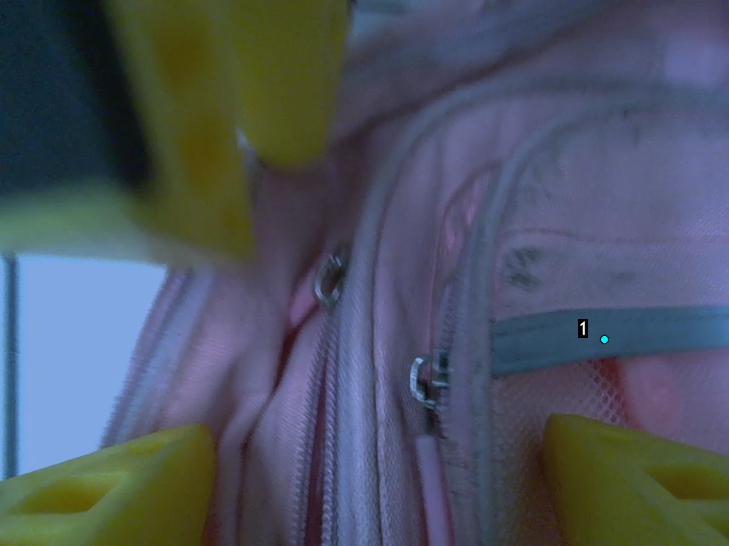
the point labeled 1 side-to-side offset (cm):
right by 5
